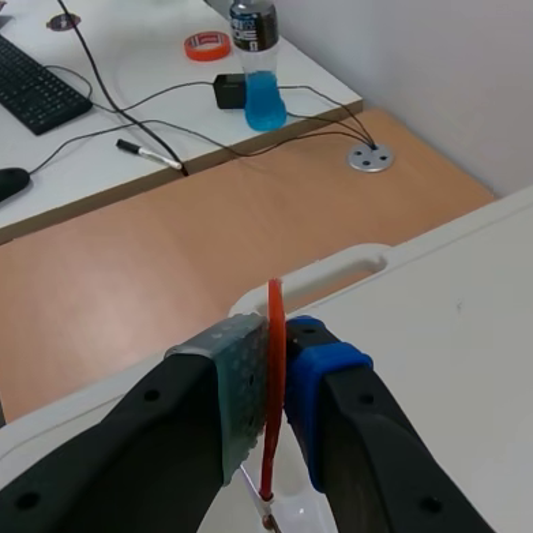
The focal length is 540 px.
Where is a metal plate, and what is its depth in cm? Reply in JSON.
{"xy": [366, 160], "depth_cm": 84.6}
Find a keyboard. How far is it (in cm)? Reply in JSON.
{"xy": [29, 92], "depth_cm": 98.0}
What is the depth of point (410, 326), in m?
0.36
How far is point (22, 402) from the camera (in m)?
0.60
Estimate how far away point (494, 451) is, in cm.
30.7
